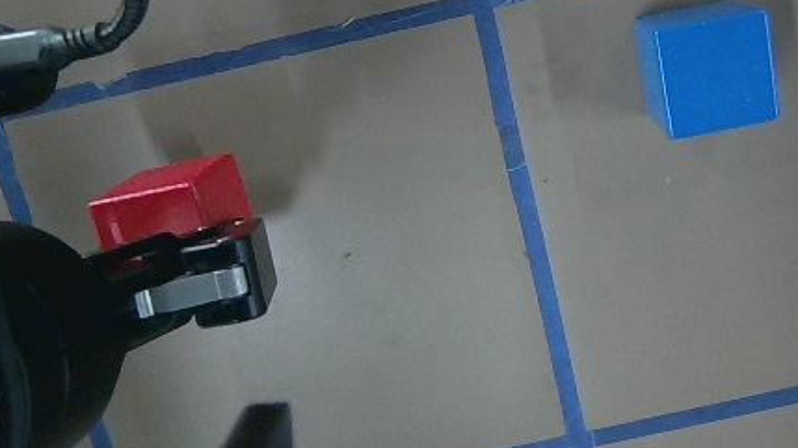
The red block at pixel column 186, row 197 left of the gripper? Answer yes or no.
yes
